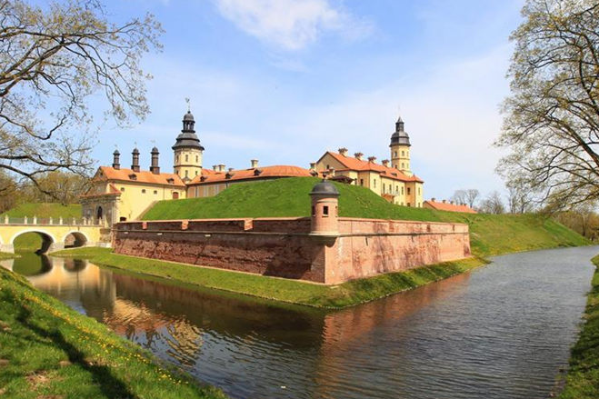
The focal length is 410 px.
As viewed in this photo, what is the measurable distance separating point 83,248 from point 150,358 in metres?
39.7

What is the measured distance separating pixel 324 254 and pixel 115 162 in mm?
45170

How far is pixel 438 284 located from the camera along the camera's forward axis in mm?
26330

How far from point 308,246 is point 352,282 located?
118 inches

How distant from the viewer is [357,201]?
35292 millimetres

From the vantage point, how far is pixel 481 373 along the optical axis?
35.2 ft

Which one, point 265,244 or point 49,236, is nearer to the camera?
point 265,244

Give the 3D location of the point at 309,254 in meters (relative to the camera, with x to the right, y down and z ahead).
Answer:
(0.52, 2.84, 21.15)

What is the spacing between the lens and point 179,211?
43.6 meters

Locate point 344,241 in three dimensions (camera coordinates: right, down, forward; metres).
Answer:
(2.43, 2.25, 21.89)

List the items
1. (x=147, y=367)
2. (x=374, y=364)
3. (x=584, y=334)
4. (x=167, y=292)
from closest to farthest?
(x=147, y=367), (x=374, y=364), (x=584, y=334), (x=167, y=292)

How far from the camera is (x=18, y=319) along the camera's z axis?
7.81 m

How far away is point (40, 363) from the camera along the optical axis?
245 inches

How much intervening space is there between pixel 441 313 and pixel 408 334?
417 cm

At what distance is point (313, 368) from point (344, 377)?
101 cm

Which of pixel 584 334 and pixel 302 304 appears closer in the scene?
pixel 584 334

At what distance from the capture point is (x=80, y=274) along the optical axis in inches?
1196

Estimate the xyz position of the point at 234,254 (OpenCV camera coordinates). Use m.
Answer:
(-3.99, 3.39, 25.27)

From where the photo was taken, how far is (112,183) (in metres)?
49.6

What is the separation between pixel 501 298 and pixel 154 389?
64.8ft

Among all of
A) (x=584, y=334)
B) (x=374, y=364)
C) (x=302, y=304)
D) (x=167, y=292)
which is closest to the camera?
(x=374, y=364)

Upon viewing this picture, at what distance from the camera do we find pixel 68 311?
44.9 ft
